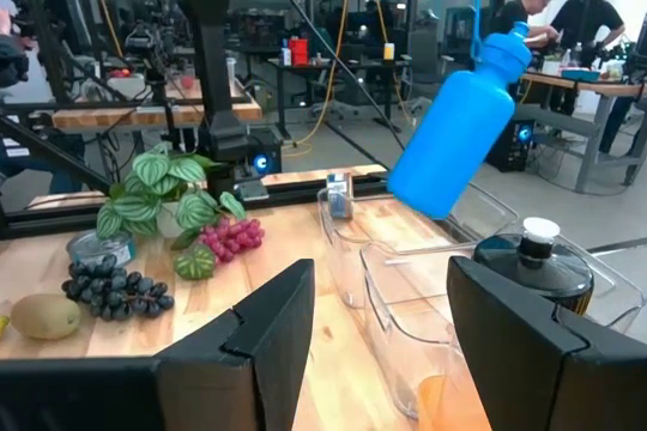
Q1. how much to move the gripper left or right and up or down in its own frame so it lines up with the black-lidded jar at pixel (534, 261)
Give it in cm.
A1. Right 9.0 centimetres and down 4.4 centimetres

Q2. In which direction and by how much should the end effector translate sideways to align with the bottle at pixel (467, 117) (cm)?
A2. Right 8.9 centimetres

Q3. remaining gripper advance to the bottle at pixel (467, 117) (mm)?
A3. Approximately 253 millimetres

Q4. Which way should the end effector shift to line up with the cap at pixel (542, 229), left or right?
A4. Right

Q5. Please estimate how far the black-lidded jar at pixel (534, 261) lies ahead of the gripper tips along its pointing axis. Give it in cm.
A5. Approximately 9.8 centimetres

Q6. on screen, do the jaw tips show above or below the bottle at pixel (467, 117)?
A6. Below

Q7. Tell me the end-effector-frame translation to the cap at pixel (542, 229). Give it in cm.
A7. Right 9.3 centimetres, down 2.7 centimetres and forward 10.2 centimetres

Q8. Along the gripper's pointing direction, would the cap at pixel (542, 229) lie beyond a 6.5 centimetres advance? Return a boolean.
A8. True

